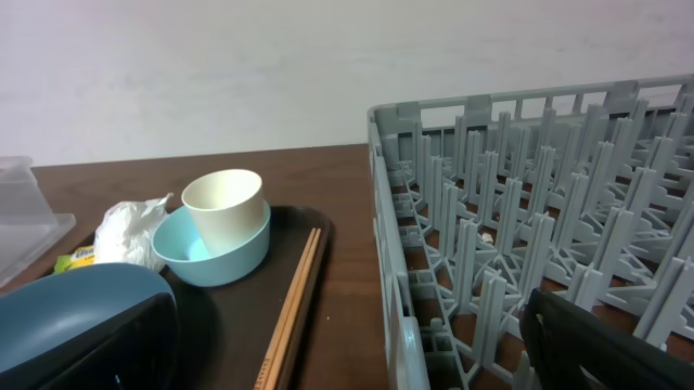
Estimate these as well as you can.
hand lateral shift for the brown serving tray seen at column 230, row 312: Left: 10.3 cm
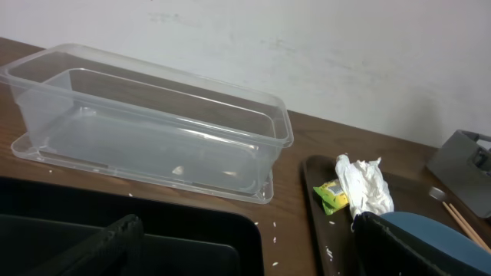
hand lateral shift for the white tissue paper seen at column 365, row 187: Right: 17.1 cm
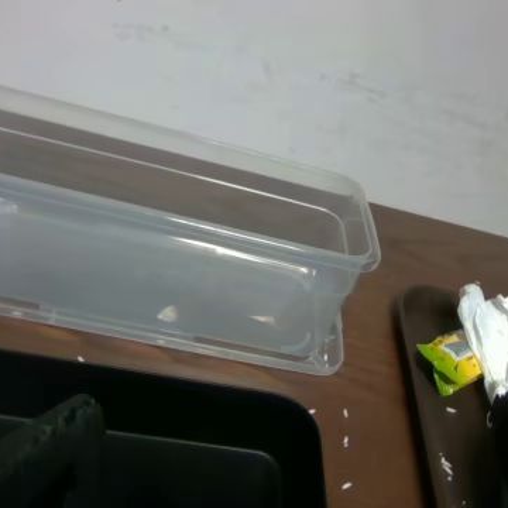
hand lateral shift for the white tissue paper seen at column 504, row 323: Right: 16.8 cm
